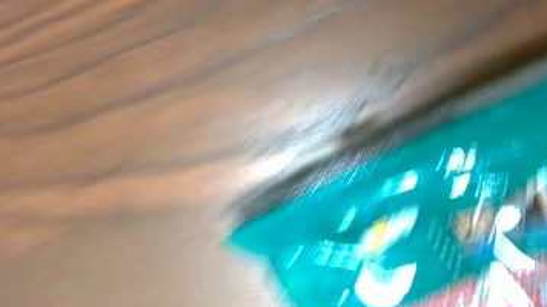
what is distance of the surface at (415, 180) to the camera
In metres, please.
0.17 m
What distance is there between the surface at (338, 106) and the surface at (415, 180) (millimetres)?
36 mm
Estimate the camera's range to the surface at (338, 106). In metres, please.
0.17 m
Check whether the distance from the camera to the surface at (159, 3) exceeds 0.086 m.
Yes
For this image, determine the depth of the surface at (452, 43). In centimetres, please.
15 cm
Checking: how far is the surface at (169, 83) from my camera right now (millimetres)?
184 mm
